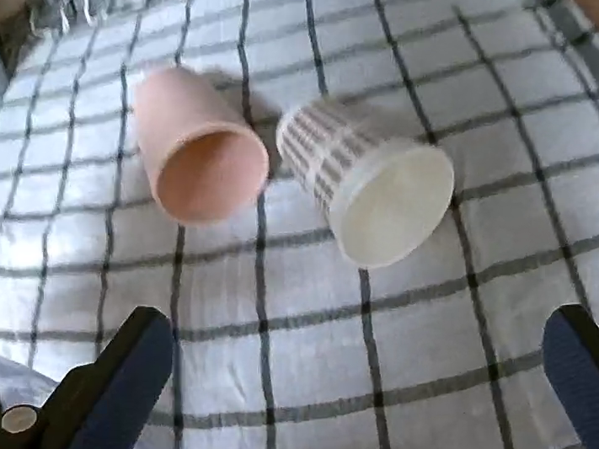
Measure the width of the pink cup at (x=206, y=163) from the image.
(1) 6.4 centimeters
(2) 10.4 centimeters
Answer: 1
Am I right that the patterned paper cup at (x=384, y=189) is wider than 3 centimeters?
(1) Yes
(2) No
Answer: 1
